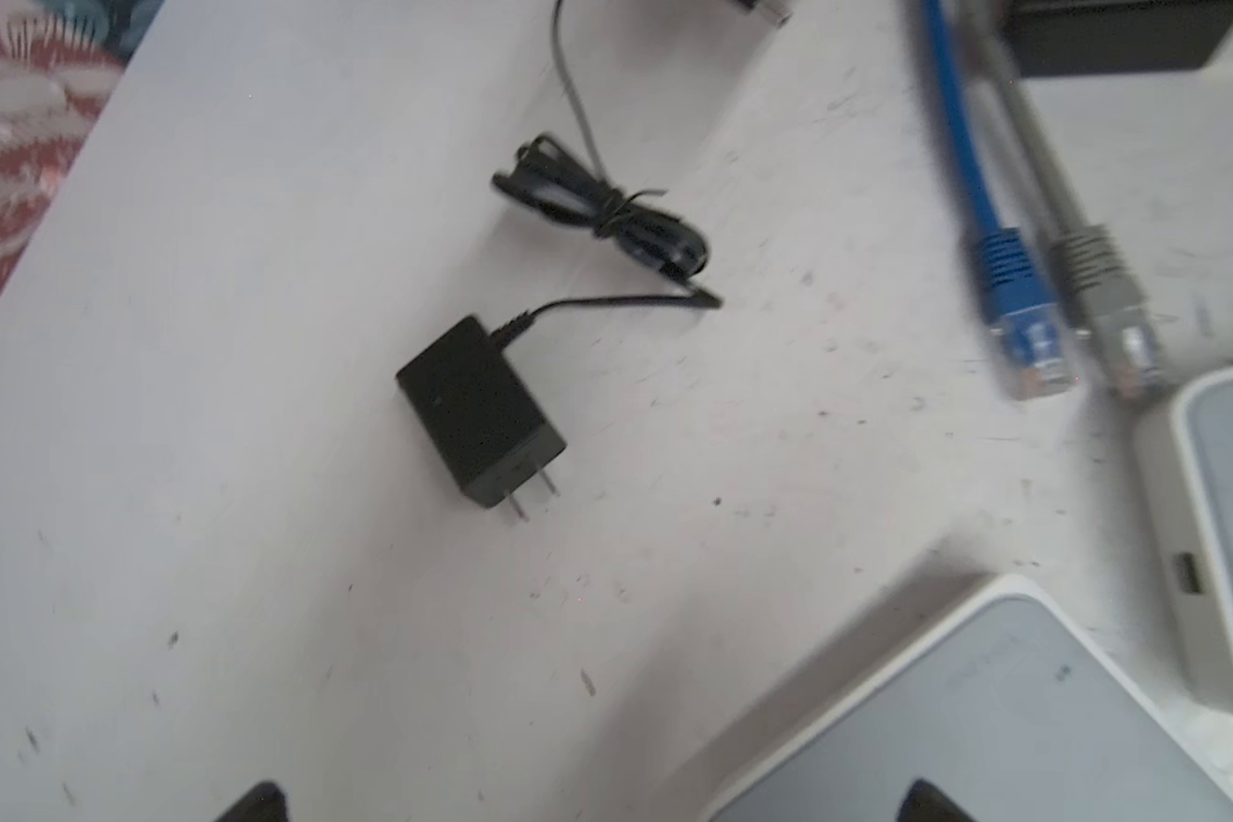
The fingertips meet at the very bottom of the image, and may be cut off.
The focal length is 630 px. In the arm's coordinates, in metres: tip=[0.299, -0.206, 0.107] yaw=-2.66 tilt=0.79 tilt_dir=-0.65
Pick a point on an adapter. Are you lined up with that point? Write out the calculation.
Adapter: at (479, 411)
Spot straight below the gripper: (710, 715)
Error right in the picture ≈ -0.063 m
Error up in the picture ≈ 0.086 m
Picture right, in the arm's axes = (cos(yaw), sin(yaw)) = (cos(-2.66), sin(-2.66)) = (-0.886, -0.463)
Picture up, in the arm's axes = (-sin(yaw), cos(yaw)) = (0.463, -0.886)
Move = error right * picture right + error up * picture up = -0.063 * (-0.886, -0.463) + 0.086 * (0.463, -0.886) = (0.096, -0.047) m
Goal = tip + move = (0.299, -0.206) + (0.096, -0.047) = (0.395, -0.253) m
Distance to move = sqrt(0.096^2 + (-0.047)^2) = 0.107 m
Lined up (within 0.02 m)? 0.107 >= 0.02, so no
